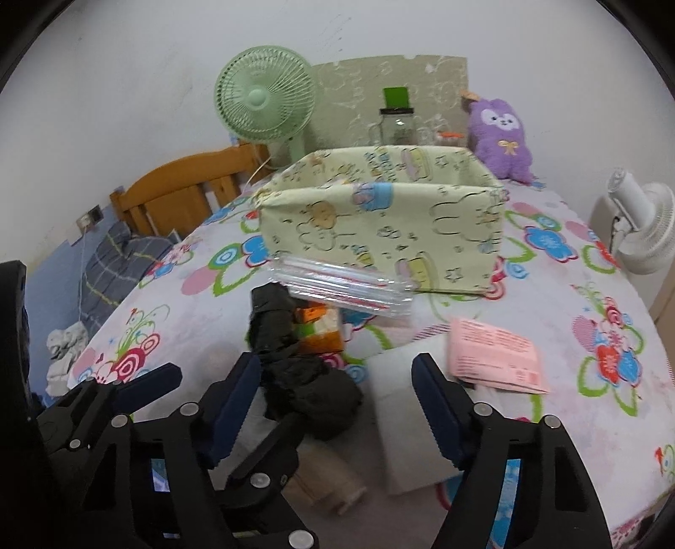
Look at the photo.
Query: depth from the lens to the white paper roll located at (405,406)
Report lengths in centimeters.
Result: Roughly 12.7 centimeters
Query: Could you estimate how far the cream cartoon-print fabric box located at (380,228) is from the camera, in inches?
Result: Roughly 7.3 inches
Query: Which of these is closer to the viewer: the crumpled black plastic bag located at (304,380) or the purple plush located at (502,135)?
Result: The crumpled black plastic bag
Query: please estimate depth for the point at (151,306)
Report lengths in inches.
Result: Roughly 10.9 inches
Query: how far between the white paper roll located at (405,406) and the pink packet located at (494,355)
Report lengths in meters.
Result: Roughly 0.059 meters
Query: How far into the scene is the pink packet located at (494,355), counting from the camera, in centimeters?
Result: Roughly 12.7 centimeters
